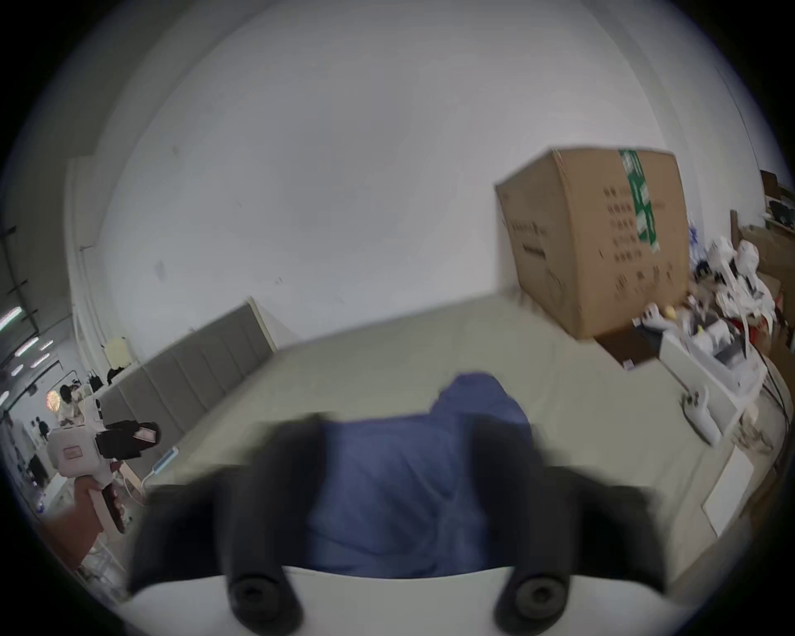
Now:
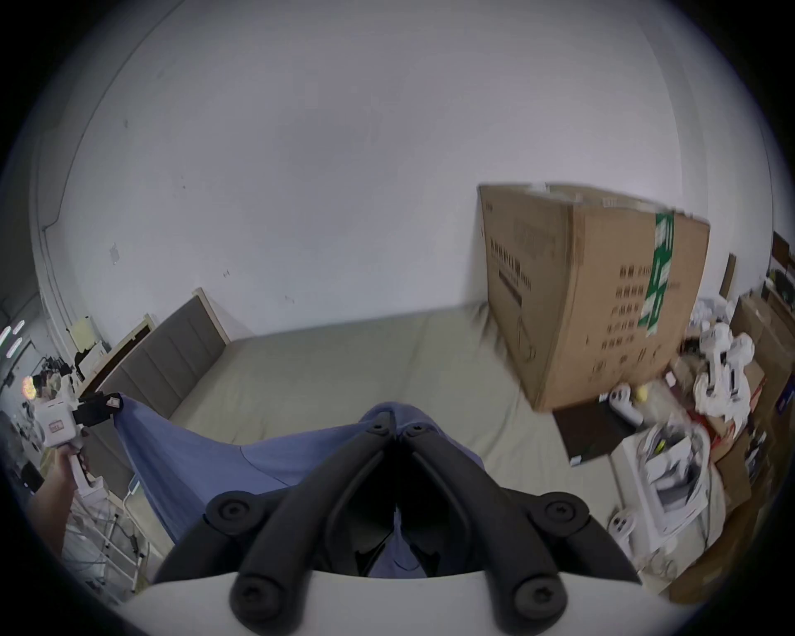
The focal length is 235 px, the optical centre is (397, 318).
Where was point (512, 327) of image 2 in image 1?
[543, 285]
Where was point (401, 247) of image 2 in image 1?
[437, 243]
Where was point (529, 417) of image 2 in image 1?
[575, 346]
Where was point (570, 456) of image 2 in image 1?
[622, 362]
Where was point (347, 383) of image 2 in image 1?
[400, 352]
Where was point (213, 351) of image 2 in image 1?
[260, 355]
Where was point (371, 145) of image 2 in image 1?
[404, 161]
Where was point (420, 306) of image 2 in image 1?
[459, 296]
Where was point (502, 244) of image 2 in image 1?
[520, 219]
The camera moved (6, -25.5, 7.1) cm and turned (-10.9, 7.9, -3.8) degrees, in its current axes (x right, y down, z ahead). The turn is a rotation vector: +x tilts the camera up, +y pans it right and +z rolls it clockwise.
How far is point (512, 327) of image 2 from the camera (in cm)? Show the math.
Match in image 1: (543, 285)
Lens distortion: too large to triangulate
Estimated depth ≈ 68.2 cm
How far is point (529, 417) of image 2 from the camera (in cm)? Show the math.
Match in image 1: (575, 346)
Lens distortion: too large to triangulate
Estimated depth ≈ 50.6 cm
